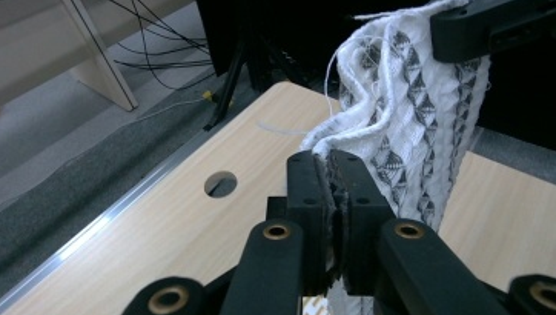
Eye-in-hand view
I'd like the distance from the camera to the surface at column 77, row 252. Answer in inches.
17.8 inches
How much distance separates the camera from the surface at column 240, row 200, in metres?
0.475 metres
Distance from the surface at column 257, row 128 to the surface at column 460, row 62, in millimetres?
448 millimetres
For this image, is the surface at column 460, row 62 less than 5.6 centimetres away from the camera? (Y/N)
N
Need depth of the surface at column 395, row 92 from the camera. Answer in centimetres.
13.3 centimetres
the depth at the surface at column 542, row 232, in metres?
0.384 metres
